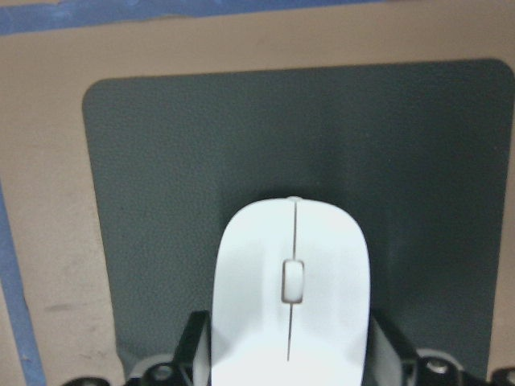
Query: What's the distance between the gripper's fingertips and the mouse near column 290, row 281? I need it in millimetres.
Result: ~37 mm
